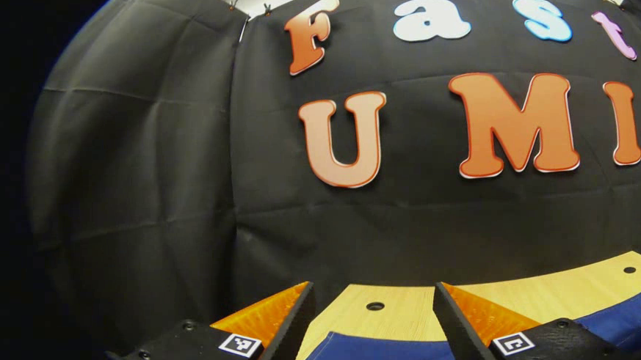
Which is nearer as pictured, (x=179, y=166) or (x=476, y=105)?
(x=476, y=105)

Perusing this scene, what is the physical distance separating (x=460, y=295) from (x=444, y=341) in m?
0.456

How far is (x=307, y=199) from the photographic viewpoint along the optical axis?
827mm

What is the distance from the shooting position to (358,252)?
77.2 cm

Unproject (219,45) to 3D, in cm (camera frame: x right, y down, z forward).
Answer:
(-52.1, -69.8, 86.5)

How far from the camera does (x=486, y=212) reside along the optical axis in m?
0.539

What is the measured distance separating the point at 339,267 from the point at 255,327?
0.787m

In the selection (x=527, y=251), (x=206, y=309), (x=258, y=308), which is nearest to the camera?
(x=258, y=308)

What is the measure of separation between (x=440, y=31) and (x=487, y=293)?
0.976 meters

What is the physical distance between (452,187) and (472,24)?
0.618 m

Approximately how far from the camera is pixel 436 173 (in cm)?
59.8

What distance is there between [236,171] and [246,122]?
22.1 centimetres

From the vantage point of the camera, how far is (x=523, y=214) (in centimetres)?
47.6

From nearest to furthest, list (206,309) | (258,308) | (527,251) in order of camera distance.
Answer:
(258,308) < (527,251) < (206,309)

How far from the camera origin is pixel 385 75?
64.4cm

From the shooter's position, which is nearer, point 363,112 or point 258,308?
point 258,308

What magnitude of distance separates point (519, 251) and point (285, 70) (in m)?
1.119

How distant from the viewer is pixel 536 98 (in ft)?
1.307

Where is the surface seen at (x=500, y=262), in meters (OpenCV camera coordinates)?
(0.543, 0.301, 0.529)

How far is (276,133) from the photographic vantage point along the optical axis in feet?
2.816

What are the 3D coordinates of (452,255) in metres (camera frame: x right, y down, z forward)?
(0.398, 0.271, 0.608)

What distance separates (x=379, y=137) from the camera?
0.673 m

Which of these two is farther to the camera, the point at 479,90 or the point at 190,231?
the point at 190,231
